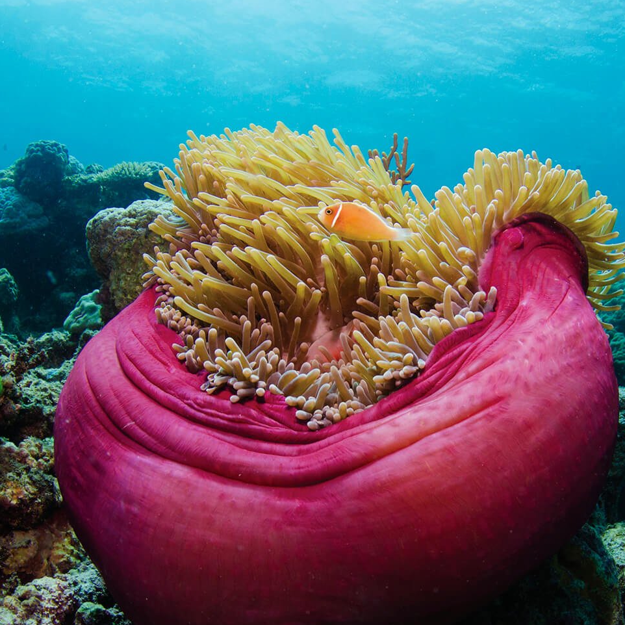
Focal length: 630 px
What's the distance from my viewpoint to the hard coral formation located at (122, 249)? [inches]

29.7 inches

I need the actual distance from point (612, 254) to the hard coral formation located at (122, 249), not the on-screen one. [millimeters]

534 millimeters

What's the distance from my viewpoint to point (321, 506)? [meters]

0.367 meters

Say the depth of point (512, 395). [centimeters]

38.1 centimeters

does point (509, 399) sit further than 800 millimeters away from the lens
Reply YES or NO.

NO

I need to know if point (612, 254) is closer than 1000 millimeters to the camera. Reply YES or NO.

YES

